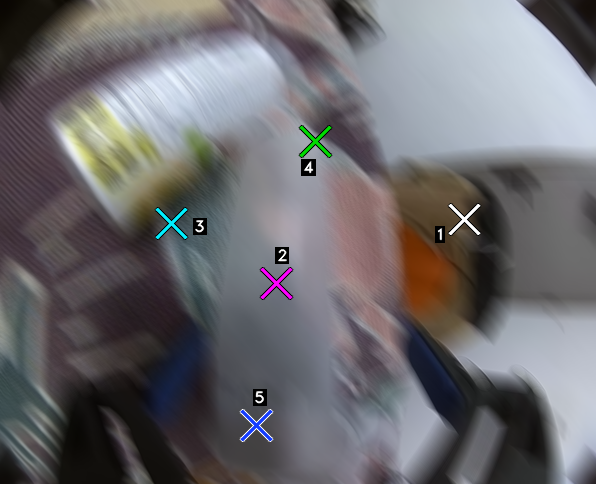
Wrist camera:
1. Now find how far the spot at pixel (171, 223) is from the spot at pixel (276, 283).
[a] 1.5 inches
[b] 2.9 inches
b
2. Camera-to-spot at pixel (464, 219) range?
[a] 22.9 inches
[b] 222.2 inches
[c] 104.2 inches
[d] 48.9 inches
a
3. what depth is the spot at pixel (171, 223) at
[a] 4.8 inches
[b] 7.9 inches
a
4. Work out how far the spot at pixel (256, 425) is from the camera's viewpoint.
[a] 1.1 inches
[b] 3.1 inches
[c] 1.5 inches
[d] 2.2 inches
b
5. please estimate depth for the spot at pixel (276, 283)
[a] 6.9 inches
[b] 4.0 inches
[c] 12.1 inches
b
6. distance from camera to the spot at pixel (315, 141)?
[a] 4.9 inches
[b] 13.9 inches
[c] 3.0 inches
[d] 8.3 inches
a
